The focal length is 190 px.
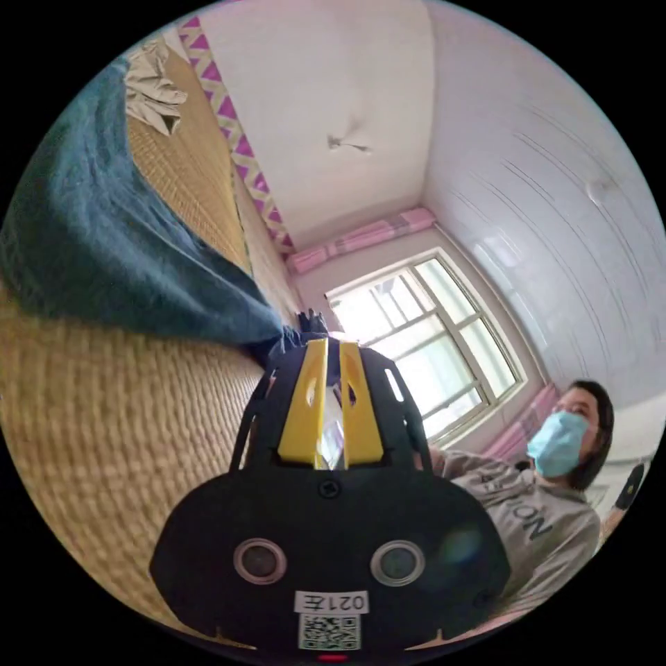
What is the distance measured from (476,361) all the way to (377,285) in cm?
211.5

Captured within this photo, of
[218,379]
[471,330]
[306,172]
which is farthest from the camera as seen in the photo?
[471,330]

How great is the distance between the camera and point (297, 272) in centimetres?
315.0

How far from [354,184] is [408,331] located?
98.64 inches

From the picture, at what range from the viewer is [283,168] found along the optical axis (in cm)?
183.8

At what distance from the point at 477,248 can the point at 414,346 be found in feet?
6.654

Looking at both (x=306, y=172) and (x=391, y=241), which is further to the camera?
(x=391, y=241)

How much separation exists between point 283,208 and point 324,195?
64.7 cm

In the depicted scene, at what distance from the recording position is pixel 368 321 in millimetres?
3122

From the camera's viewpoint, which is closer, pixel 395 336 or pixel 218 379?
pixel 218 379

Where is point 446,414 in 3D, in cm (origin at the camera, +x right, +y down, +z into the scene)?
(169.8, 114.7, 253.4)

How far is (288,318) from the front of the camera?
1.124 m

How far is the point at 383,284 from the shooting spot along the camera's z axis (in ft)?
10.870

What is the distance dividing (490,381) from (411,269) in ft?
7.792

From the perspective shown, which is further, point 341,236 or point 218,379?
point 341,236

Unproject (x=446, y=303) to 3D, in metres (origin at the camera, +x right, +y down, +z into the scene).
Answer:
(1.969, -0.612, 3.057)

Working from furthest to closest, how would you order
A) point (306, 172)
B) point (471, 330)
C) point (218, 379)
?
point (471, 330) > point (306, 172) > point (218, 379)

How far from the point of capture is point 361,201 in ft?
9.152

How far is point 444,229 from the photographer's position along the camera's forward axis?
10.116 ft

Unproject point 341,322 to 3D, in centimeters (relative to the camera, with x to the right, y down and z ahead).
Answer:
(12.2, -26.0, 310.9)

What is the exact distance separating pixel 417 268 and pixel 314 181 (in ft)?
7.605

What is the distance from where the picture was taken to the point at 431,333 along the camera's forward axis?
2972 mm

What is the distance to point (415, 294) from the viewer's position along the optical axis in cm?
317.3
